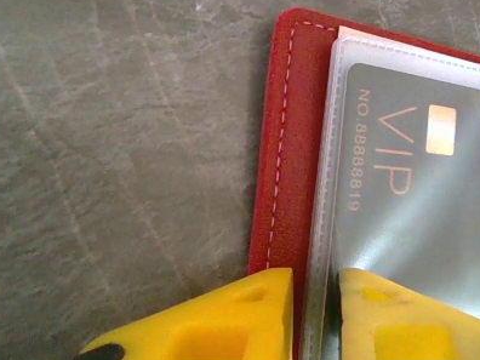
How far to go forward till I'm level with the credit card at pixel (427, 193)? A rough figure will do. Tell me briefly.
About 2cm along the axis.
Going by the picture from the wrist, should the gripper shift up or shift down to point at the credit card at pixel (427, 193)? Tell me briefly.
In the picture, up.
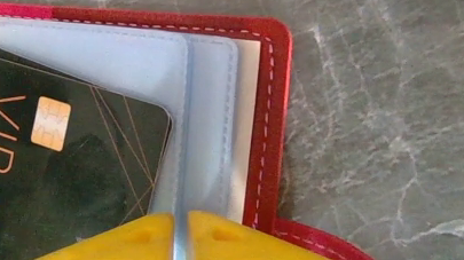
How far to go forward till I'm level with the open red card holder at pixel (272, 95)? A rough figure will do. Tell me briefly.
About 1cm along the axis.
Going by the picture from the wrist, should the gripper shift up or shift down to point at the open red card holder at pixel (272, 95)? Tell me briefly.
In the picture, up.
